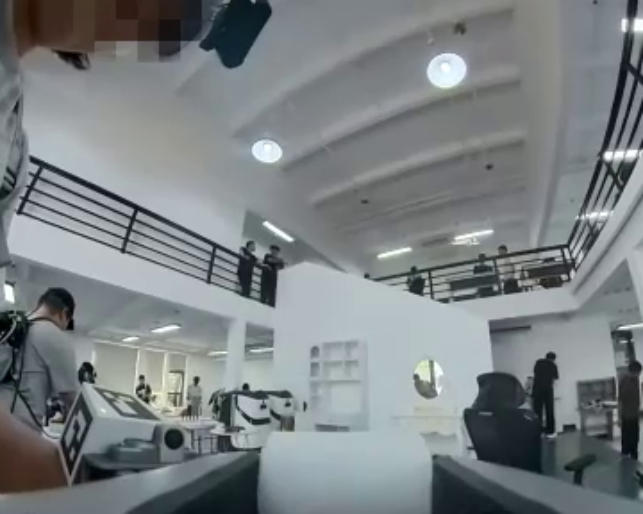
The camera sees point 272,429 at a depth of 361.0 cm.
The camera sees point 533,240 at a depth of 682.9 cm.
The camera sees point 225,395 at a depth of 360.6 cm.
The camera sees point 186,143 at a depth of 526.6 cm.
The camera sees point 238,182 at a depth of 622.2 cm.
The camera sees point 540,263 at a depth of 467.6 cm.
